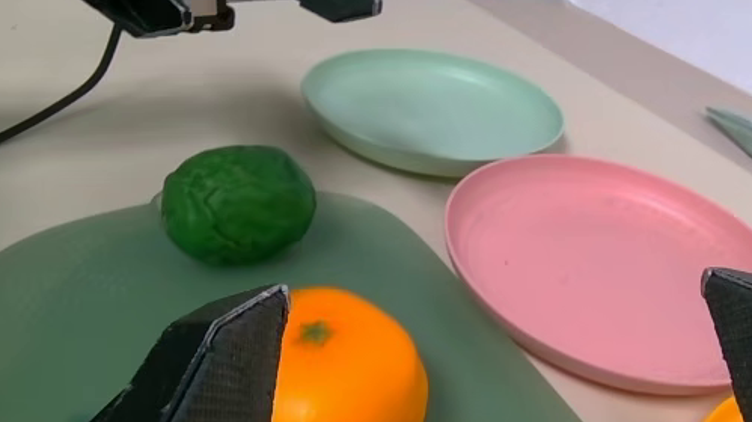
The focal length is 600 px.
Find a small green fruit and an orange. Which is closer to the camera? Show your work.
Small green fruit: at (238, 204), depth ≈ 26.4 cm
Orange: at (351, 379), depth ≈ 18.2 cm
Comparison: 18.2 < 26.4
Answer: orange
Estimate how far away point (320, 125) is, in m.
0.43
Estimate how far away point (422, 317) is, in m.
0.29
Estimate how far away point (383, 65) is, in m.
0.50
